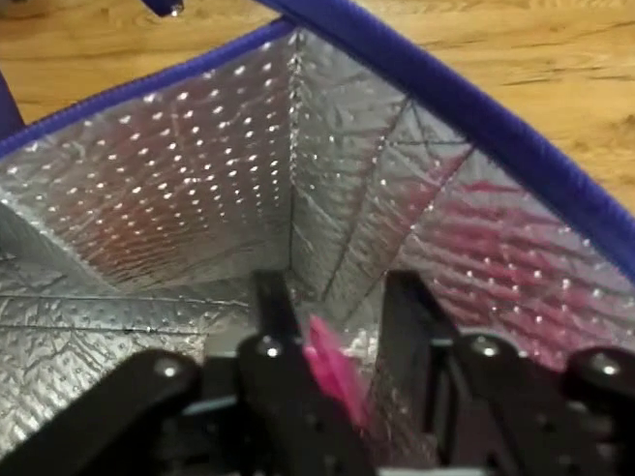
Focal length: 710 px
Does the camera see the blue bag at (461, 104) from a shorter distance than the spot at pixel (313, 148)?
Yep
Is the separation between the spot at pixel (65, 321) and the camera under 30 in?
Yep
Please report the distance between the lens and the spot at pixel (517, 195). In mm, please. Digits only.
216
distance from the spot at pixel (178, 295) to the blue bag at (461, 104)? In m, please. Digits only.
0.390
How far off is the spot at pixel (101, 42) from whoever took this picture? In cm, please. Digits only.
121.3
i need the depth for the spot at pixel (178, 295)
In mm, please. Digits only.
556
